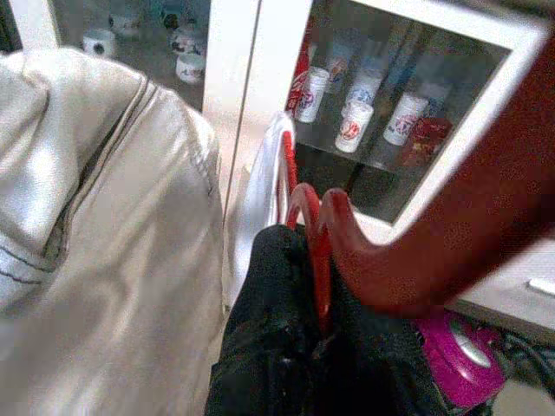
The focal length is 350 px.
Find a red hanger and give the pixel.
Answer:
(309, 234)

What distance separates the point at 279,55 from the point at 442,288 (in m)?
0.486

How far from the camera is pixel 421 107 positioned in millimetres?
601

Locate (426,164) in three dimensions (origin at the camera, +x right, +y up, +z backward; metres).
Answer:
(0.265, 0.071, -0.626)

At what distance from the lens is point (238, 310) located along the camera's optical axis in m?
0.064

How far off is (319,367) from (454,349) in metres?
0.903

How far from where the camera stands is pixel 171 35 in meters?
0.697

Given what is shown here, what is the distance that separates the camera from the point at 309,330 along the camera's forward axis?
0.060 meters

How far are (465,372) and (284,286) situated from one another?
0.910 m

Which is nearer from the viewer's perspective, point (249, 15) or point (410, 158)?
point (249, 15)

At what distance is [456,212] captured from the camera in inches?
1.59

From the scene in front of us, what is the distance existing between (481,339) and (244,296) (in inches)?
37.90

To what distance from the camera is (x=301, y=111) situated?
0.611 metres

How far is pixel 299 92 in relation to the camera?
568 mm

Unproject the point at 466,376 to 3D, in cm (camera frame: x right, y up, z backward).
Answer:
(42.0, -38.4, -78.0)

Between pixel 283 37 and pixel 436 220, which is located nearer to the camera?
pixel 436 220

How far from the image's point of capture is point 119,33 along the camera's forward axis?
2.244 feet

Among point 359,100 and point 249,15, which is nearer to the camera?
point 249,15
